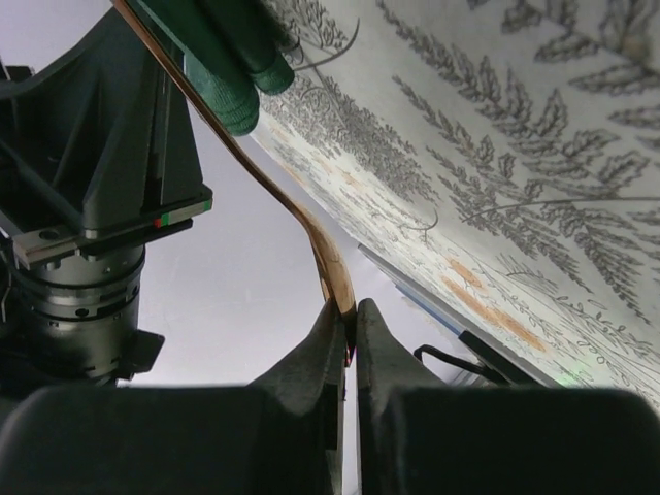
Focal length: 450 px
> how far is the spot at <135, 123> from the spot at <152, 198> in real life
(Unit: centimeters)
3.5 cm
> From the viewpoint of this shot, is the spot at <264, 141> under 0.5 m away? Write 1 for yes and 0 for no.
1
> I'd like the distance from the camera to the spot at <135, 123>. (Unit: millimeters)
157 mm
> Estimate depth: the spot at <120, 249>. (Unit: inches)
7.3 in
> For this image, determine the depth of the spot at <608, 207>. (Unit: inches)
2.5 in
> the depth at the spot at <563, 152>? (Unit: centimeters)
6.1 cm
